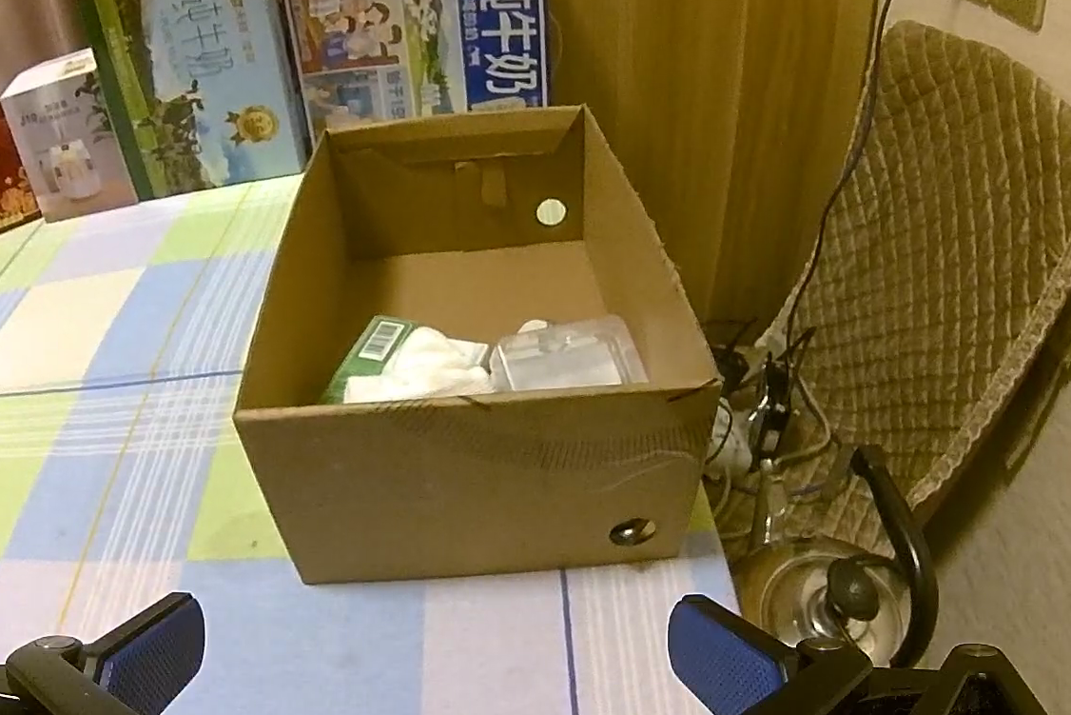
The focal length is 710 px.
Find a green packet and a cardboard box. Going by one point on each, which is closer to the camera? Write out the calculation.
Green packet: at (382, 335), depth: about 45.0 cm
Cardboard box: at (415, 219), depth: about 59.1 cm
Depths: 45.0 < 59.1
Answer: green packet
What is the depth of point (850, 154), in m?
0.764
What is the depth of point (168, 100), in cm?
68.1
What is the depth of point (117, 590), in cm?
39.8
